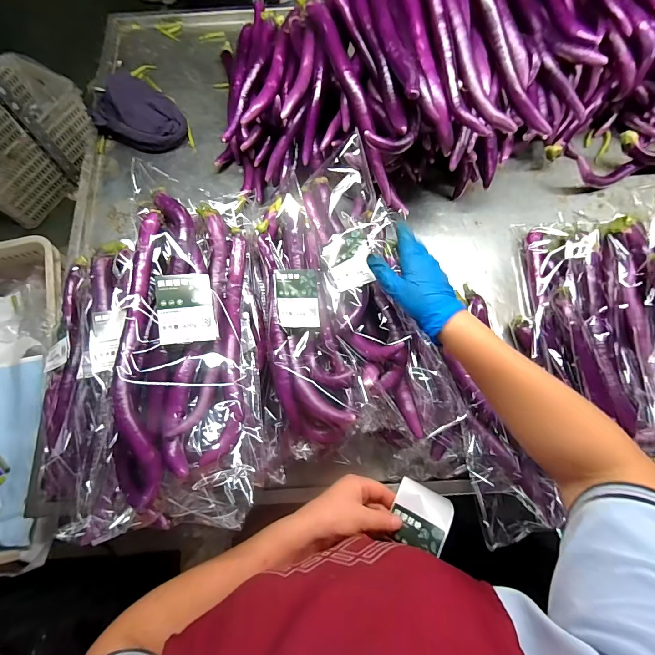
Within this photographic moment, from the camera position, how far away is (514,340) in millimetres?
612

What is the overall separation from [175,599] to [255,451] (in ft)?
0.512

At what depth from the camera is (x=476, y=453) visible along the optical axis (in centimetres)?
48.4

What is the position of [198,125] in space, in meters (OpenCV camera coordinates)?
(-0.278, -0.432, 0.724)

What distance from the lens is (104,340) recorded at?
1.369 ft

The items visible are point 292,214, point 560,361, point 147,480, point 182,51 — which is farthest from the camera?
point 182,51

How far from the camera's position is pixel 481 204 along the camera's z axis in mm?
711

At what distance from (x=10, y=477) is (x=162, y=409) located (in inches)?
18.97

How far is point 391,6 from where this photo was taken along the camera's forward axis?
518 millimetres

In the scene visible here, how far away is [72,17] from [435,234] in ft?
7.228

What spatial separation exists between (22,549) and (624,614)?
747 millimetres

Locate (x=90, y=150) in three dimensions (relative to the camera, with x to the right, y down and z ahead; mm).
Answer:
(-478, -356, 663)

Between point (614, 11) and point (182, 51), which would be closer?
point (614, 11)

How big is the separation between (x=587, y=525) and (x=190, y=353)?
1.261ft

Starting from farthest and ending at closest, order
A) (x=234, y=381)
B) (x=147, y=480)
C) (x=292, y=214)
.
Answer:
(x=292, y=214)
(x=234, y=381)
(x=147, y=480)

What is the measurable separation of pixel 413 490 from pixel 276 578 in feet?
0.633

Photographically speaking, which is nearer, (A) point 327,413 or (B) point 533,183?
(A) point 327,413

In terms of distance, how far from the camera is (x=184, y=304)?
1.252 ft

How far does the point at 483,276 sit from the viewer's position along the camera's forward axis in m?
0.666

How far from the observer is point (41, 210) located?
1538 mm

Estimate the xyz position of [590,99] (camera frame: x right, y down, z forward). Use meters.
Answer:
(0.494, -0.433, 0.705)

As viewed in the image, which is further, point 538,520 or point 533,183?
point 533,183

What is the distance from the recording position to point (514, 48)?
0.557 metres
